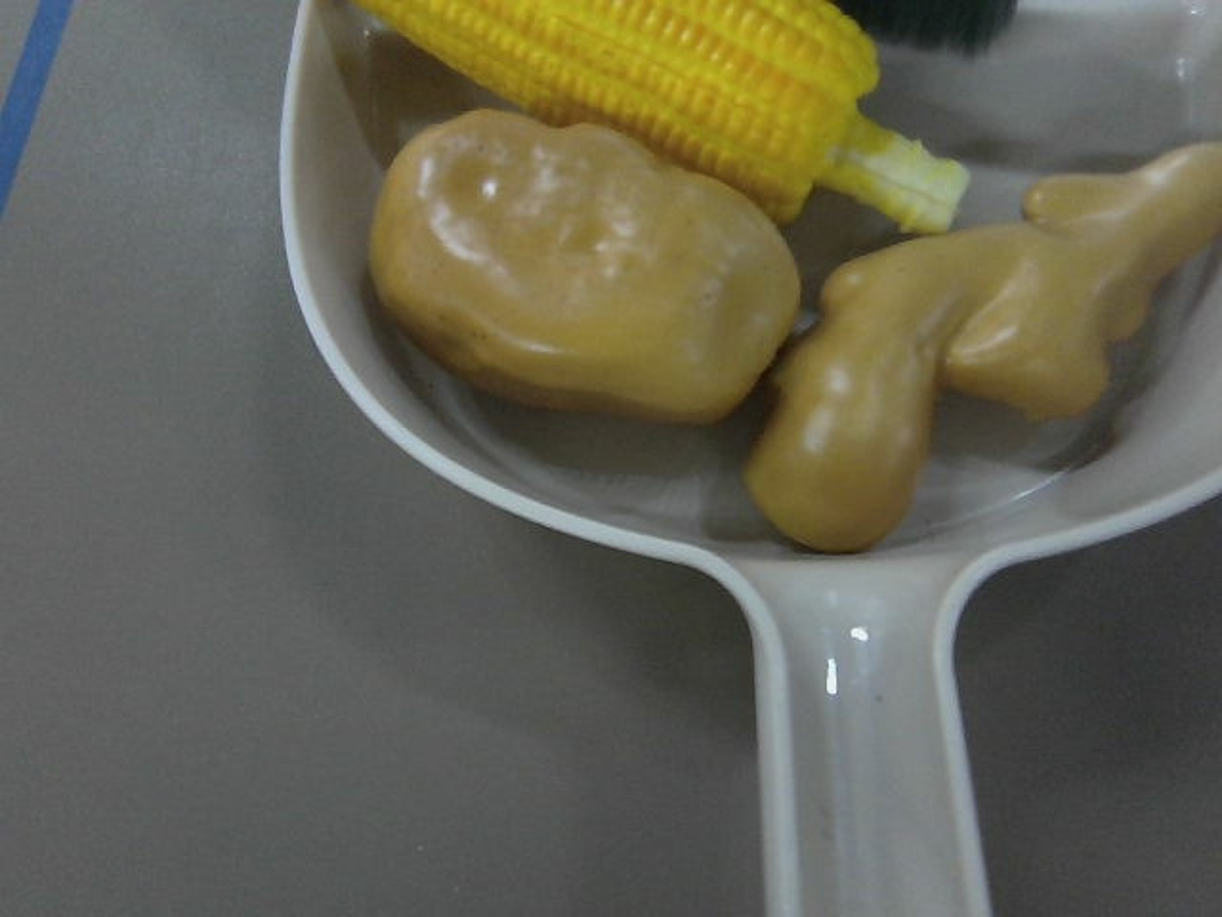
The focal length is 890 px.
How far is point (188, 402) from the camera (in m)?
0.228
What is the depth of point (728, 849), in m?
0.200
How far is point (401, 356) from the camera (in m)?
0.208
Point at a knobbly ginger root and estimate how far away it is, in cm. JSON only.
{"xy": [1007, 314], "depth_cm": 19.0}
